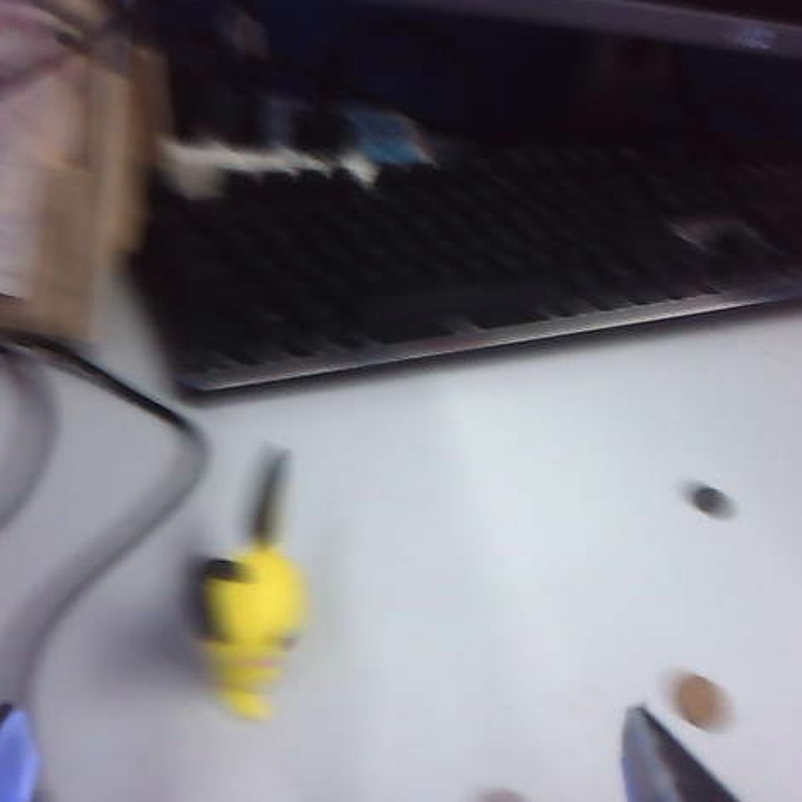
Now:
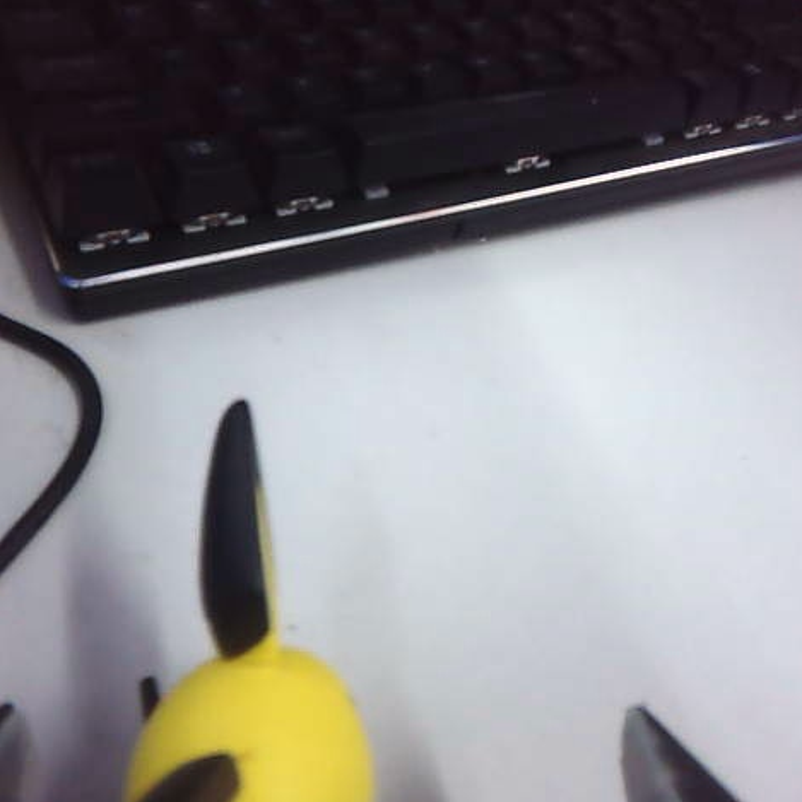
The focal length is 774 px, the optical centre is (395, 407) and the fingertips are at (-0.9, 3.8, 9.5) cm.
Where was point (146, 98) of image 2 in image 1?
[244, 288]
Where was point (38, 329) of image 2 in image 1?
[174, 411]
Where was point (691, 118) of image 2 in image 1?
[572, 303]
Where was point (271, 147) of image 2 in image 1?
[312, 318]
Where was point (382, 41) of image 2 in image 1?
[384, 256]
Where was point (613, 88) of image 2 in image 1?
[522, 284]
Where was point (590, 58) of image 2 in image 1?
[513, 266]
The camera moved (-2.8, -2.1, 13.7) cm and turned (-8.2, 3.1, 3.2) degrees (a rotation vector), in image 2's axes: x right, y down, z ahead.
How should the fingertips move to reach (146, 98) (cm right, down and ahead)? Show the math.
In image 1: (244, 288)
Lens distortion: small
Corrected for the turn = (244, 288) rotated by (8.2, -3.1, -3.2) degrees = (184, 179)
Shift in y = 179 - 98 = 81 px
Pixels from centre = 179 - 407 = -228 px
Depth = (focal length × move down - pixels from centre × move ahead) / shift = (774 × (-2.1) - (-228) × 13.7) / 81 = (-1625.4 - (-3123.6)) / 81 = 1498.2 / 81 = 18.5 cm
Right of the camera = (x - centre x) × depth / focal length = (146 - 395) × 18.5 / 774 = -6.0 cm
Down from the camera = (y - centre y) × depth / focal length = (98 - 407) × 18.5 / 774 = -7.4 cm
Offset = (right, down, depth) - fingertips = (-6.0, -7.4, 18.5) - (-0.9, 3.8, 9.5) = (-5.1, -11.2, 9.0) cm
Between the fingers? no
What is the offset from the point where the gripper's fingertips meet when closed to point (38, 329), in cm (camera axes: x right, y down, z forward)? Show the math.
In image 1: (174, 411)
Lens distortion: small
Corrected for the turn = (174, 411) rotated by (8.2, -3.1, -3.2) degrees = (123, 313)
Shift in x = 123 - 38 = 85 px
Pixels from centre = 123 - 395 = -272 px
Depth = (focal length × move right - pixels from centre × move ahead) / shift = (774 × (-2.8) - (-272) × 13.7) / 85 = (-2167.2 - (-3726.4)) / 85 = 1559.2 / 85 = 18.3 cm
Right of the camera = (x - centre x) × depth / focal length = (38 - 395) × 18.3 / 774 = -8.4 cm
Down from the camera = (y - centre y) × depth / focal length = (329 - 407) × 18.3 / 774 = -1.8 cm
Offset = (right, down, depth) - fingertips = (-8.4, -1.8, 18.3) - (-0.9, 3.8, 9.5) = (-7.5, -5.6, 8.8) cm
Between the fingers? no
